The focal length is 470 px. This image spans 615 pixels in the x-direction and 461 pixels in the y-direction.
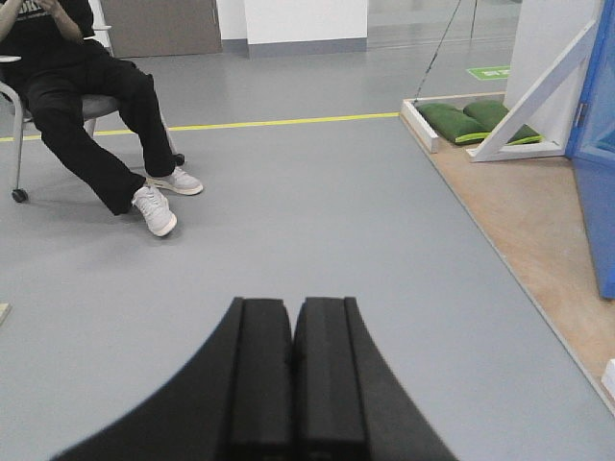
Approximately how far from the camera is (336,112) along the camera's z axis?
2.73 meters

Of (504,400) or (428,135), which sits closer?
(504,400)

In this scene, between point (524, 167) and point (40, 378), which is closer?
point (40, 378)

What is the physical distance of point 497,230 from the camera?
1655mm

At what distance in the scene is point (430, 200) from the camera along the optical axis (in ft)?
6.10

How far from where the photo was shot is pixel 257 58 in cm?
383.8

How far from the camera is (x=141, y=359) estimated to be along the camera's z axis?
1259 millimetres

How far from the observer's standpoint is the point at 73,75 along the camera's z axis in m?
1.80

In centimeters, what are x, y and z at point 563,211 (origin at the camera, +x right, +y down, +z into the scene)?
(95.9, 0.5, 172.1)

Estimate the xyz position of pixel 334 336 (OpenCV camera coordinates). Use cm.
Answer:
(0.9, 3.0, 11.3)

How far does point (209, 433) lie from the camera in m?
0.08

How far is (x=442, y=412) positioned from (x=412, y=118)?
165.9cm

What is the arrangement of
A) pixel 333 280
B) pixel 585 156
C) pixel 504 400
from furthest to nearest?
pixel 585 156 → pixel 333 280 → pixel 504 400

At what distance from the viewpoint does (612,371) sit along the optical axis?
1058 mm

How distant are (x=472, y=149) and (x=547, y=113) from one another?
38.6cm

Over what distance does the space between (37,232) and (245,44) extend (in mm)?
2712

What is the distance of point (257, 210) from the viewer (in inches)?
73.43

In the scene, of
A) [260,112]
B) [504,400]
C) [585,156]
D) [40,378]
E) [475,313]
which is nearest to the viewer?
[504,400]

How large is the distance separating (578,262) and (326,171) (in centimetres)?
103.3

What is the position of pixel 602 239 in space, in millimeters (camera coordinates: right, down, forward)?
(920, 88, 1442)

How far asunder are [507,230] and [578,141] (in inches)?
26.34

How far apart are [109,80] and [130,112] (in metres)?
0.14

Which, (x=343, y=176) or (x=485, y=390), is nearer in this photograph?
(x=485, y=390)
